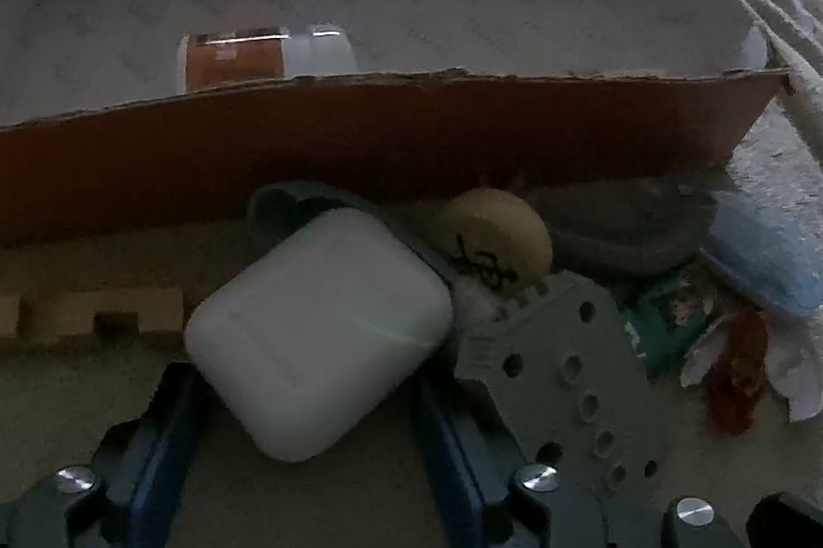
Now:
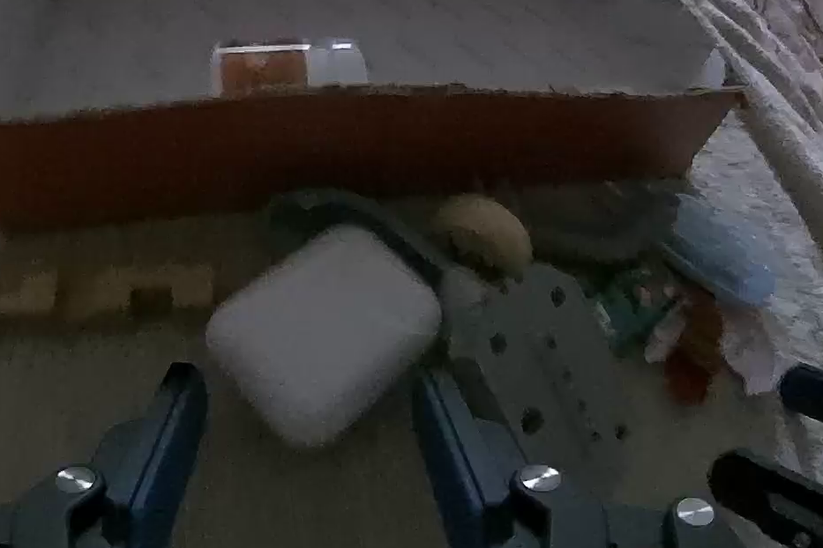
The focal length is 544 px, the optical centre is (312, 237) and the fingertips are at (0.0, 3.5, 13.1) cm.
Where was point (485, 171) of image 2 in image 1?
[498, 168]
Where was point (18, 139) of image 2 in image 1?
out of view
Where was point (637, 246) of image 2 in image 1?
[673, 253]
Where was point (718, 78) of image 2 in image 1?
[760, 59]
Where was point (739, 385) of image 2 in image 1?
[784, 410]
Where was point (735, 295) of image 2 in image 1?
[782, 307]
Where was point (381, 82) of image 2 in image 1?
[367, 71]
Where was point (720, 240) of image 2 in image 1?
[766, 243]
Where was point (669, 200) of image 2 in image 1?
[708, 199]
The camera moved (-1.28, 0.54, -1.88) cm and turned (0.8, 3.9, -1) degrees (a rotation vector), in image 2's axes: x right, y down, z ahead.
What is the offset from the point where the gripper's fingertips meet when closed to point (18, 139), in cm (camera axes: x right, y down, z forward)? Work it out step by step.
In image 1: out of view, so can't triangulate
Depth ≈ 12.2 cm
Right of the camera ≈ -7.5 cm
Down from the camera ≈ -2.5 cm
Offset = (right, down, depth) − fingertips = (-7.5, -2.5, 12.2) − (0.0, 3.5, 13.1) = (-7.5, -6.0, -0.9) cm
Would the fingertips close on that exact spot? no
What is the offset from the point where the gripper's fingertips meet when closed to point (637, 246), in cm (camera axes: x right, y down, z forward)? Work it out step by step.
In image 1: (673, 253)
Lens distortion: too large to triangulate
Depth ≈ 16.4 cm
Right of the camera ≈ 11.2 cm
Down from the camera ≈ 0.3 cm
Offset = (right, down, depth) − fingertips = (11.2, 0.3, 16.4) − (0.0, 3.5, 13.1) = (11.2, -3.2, 3.3) cm
Would the fingertips close on that exact spot? no
